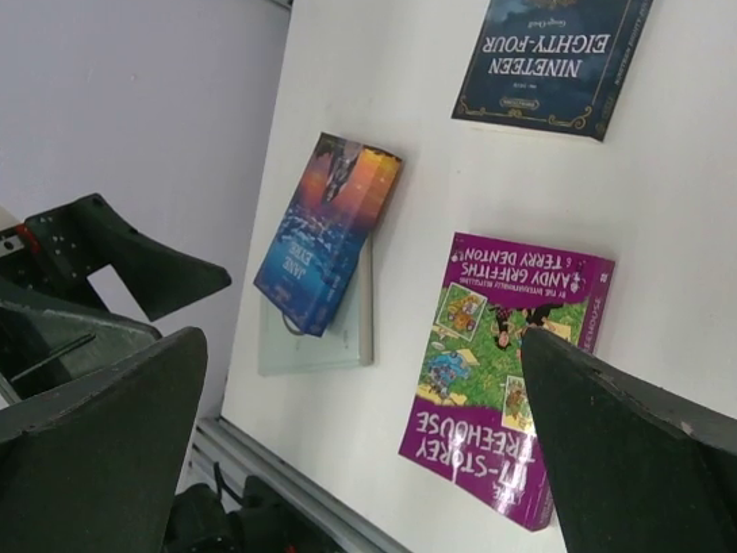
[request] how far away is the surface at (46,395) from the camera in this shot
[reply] 0.094 m
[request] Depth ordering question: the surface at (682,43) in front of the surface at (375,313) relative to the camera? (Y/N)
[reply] Y
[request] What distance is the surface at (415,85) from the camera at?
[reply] 0.572 m
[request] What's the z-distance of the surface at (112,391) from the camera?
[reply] 0.096 m
